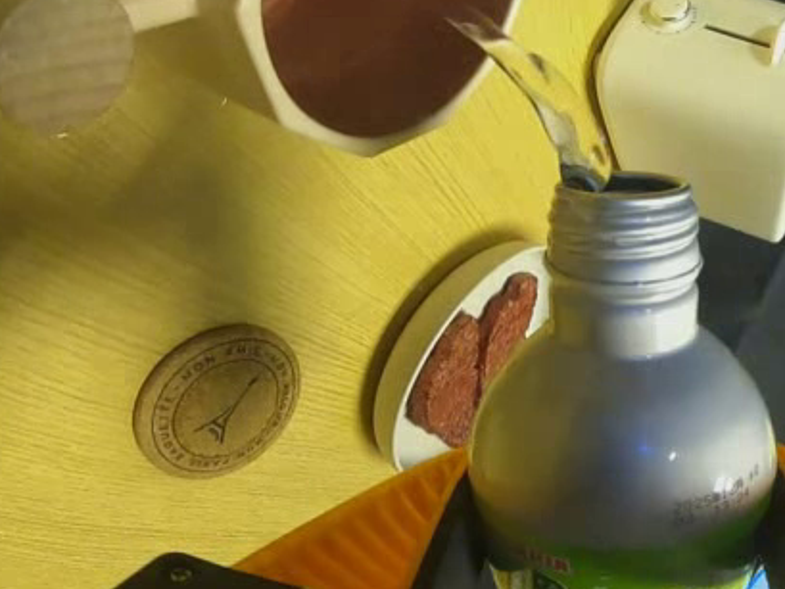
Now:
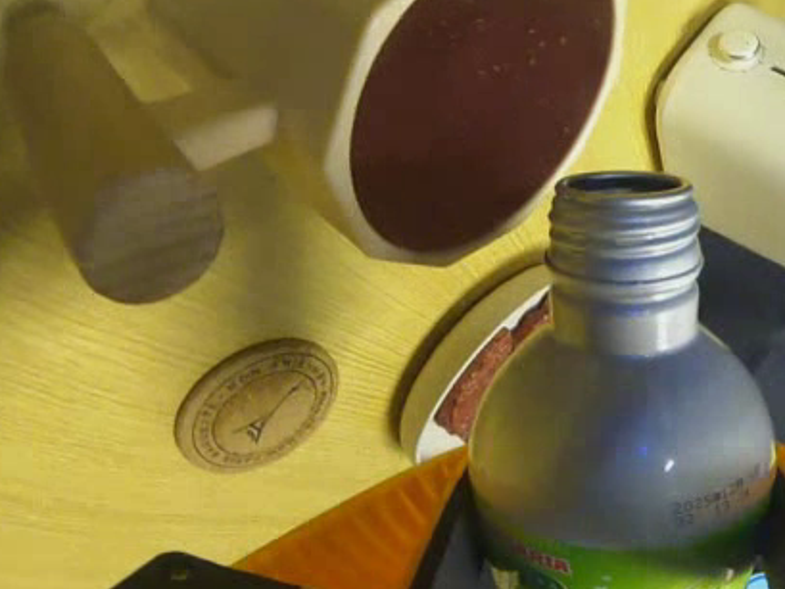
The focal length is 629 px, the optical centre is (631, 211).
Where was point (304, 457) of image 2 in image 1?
[273, 459]
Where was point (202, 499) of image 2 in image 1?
[170, 508]
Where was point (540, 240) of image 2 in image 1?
[493, 219]
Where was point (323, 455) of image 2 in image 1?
[293, 457]
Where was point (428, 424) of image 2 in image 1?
[400, 421]
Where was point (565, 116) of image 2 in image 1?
[484, 17]
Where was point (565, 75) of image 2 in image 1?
out of view
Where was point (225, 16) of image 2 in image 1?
out of view
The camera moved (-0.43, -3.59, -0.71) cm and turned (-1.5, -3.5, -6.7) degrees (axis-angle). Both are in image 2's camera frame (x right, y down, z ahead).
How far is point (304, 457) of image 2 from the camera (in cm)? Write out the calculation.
Same point in image 1: (273, 459)
Lens distortion: too large to triangulate
Depth by eye ≈ 30.5 cm
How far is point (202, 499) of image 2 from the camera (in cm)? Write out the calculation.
Same point in image 1: (170, 508)
Lens distortion: too large to triangulate
Depth by eye ≈ 23.7 cm
